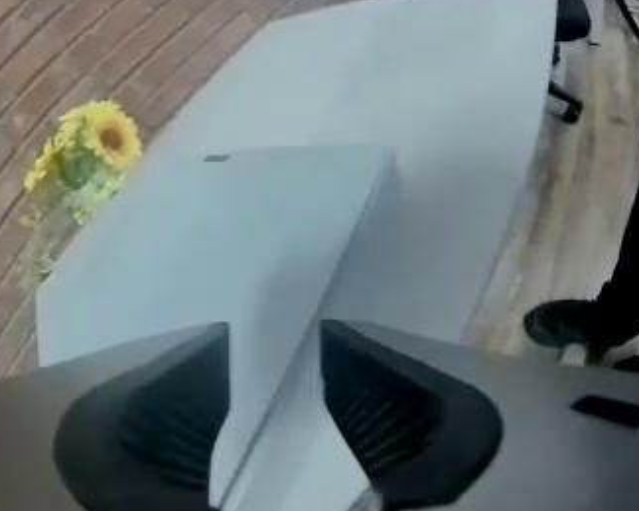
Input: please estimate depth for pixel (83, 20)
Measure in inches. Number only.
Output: 12.3
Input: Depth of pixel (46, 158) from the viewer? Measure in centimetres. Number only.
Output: 31.7
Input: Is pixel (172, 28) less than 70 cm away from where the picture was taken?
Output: yes
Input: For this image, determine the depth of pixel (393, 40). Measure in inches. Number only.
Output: 12.6
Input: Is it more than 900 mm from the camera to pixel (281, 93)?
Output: no
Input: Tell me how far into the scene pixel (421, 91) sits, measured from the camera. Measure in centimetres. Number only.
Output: 26.5
